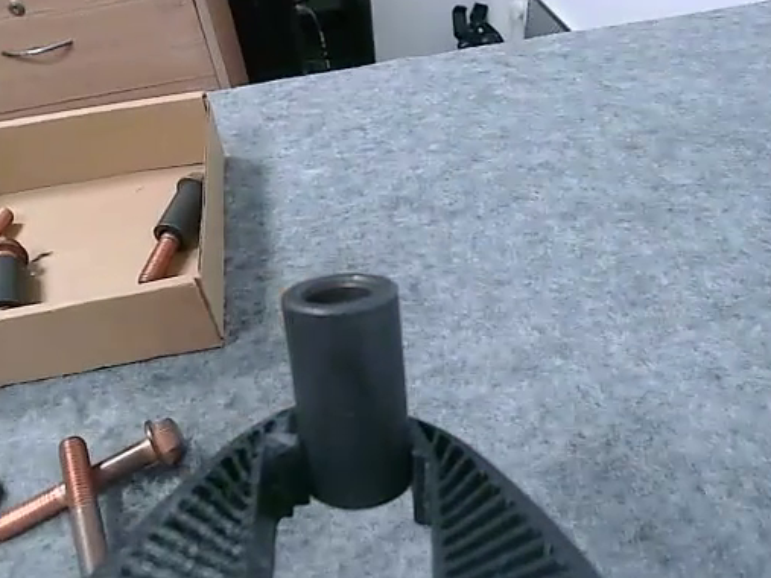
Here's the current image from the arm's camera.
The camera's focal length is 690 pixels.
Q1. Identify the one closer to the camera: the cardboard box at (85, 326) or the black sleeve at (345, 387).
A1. The black sleeve.

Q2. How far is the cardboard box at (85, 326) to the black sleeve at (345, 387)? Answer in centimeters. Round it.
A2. 19 centimeters.

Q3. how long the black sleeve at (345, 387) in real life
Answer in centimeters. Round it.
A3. 4 centimeters.

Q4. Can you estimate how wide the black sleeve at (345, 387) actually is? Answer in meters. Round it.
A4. 0.02 meters.

